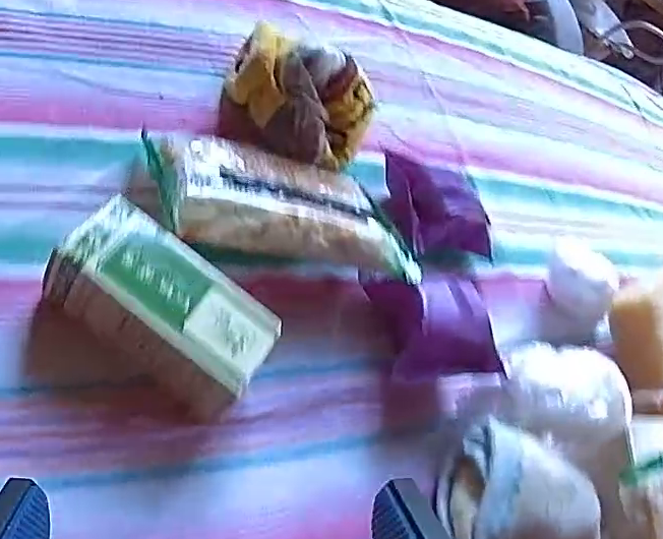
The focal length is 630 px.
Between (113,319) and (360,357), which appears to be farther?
(360,357)

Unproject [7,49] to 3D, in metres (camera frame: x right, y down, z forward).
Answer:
(-0.135, -0.099, 0.233)

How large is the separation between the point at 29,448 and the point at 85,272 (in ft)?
0.190

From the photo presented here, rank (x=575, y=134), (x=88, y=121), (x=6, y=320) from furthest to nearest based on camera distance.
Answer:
(x=575, y=134) → (x=88, y=121) → (x=6, y=320)

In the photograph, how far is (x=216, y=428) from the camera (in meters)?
0.205

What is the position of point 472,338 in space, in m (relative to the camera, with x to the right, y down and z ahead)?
(0.056, 0.026, 0.240)

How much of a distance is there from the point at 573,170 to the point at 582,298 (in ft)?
0.502

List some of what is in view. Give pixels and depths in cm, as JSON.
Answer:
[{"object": "snack bar packet", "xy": [277, 206], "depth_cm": 23.2}, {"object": "green-and-white carton", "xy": [160, 308], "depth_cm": 18.3}, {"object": "yellow-brown wrapped ball", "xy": [302, 100], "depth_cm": 24.7}]

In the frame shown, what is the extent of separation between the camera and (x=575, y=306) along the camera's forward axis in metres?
0.316

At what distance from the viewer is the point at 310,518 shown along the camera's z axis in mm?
208

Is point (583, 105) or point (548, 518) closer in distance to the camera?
point (548, 518)

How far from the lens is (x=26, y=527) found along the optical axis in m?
0.092

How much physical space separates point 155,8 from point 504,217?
0.222 meters

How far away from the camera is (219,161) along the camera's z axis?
22.7cm

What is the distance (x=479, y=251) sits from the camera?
29.6 centimetres

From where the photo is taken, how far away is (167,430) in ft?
0.642

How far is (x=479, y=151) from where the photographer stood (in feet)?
1.225

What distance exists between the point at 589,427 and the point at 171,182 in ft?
0.618
